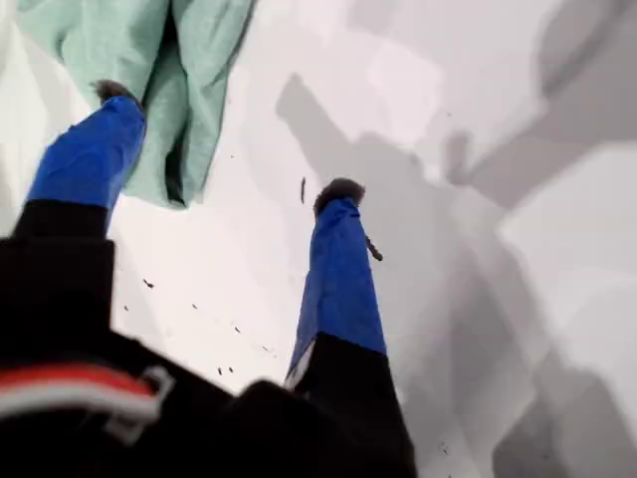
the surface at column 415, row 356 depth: 21cm.
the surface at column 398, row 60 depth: 20cm.
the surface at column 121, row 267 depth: 34cm.
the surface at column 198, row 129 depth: 27cm.
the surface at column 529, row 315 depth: 18cm.
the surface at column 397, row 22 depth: 19cm.
